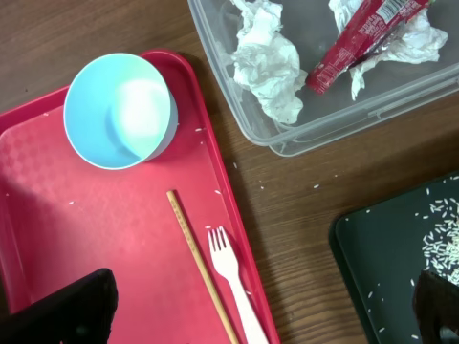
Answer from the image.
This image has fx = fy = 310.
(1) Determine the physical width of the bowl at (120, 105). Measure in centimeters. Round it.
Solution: Roughly 11 cm.
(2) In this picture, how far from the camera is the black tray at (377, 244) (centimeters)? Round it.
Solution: Roughly 31 cm.
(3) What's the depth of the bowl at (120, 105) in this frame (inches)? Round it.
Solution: Roughly 14 in.
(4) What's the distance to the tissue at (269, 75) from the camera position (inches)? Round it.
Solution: Roughly 12 in.
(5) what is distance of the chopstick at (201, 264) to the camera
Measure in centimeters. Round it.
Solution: Roughly 34 cm.
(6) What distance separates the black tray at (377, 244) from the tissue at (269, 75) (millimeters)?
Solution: Roughly 199 mm.
